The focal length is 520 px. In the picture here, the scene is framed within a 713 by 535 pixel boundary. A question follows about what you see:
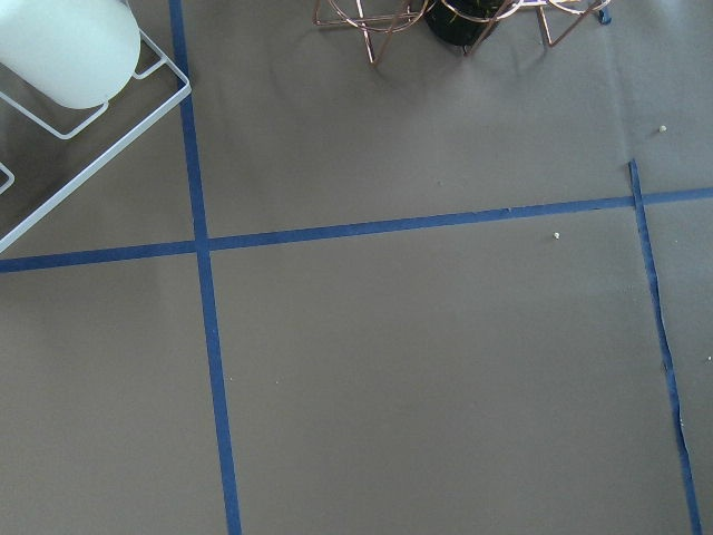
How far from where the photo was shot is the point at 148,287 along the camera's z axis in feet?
1.325

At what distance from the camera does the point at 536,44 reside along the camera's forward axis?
49.0 cm

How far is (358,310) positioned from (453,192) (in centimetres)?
13.6

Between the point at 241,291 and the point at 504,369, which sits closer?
the point at 241,291

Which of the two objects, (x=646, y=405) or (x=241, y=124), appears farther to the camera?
(x=646, y=405)

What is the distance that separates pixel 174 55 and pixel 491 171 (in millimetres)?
289

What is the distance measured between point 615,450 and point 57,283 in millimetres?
488

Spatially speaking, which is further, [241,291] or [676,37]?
[676,37]

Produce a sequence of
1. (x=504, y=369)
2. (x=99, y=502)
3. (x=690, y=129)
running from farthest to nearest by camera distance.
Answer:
(x=690, y=129), (x=504, y=369), (x=99, y=502)

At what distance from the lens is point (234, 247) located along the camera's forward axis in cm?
41.9

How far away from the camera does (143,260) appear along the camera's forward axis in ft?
1.329

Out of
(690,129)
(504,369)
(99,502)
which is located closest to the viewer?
(99,502)

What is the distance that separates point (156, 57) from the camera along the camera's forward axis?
1.379ft

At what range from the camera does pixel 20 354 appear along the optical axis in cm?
38.2

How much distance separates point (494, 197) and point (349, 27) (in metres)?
0.198

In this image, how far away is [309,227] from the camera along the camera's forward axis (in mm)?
432

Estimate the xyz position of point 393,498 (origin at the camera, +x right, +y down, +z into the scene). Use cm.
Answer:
(3.0, 18.6, 42.3)

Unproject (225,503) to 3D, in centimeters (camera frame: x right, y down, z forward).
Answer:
(-10.1, 17.9, 39.8)

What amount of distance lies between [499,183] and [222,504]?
35.5 centimetres

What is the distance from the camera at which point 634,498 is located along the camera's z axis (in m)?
0.462

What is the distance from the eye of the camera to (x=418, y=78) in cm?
46.4

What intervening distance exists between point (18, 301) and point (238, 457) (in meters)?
0.203

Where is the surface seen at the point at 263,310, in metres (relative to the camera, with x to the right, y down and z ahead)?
(-0.075, 0.032, 0.418)
